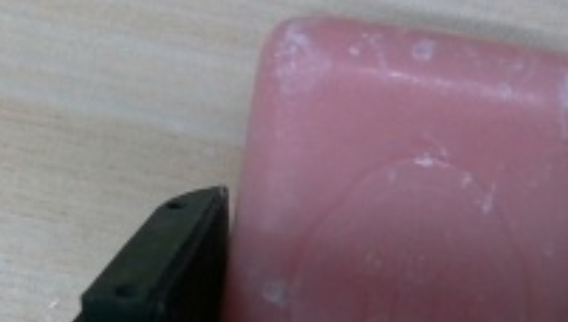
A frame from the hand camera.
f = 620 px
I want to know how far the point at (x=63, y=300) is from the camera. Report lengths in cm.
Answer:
Estimated at 12.2 centimeters.
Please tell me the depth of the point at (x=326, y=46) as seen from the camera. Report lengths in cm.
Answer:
Its depth is about 7.8 centimeters.
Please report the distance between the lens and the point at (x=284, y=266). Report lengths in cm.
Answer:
Roughly 7.9 centimeters from the viewpoint.
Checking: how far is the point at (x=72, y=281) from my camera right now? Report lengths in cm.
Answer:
I'd estimate 12.2 centimeters.
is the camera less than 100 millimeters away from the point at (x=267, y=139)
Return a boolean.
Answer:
true
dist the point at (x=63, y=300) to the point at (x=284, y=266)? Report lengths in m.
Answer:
Around 0.062 meters.
